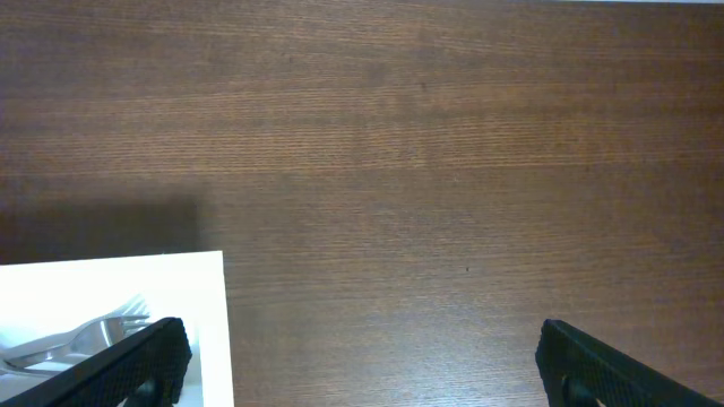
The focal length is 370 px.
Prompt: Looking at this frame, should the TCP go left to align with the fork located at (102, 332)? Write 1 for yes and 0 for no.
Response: 1

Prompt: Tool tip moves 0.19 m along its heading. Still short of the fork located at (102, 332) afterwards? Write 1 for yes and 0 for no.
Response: 0

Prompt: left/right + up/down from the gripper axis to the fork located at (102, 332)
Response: left: 0.191 m / down: 0.129 m

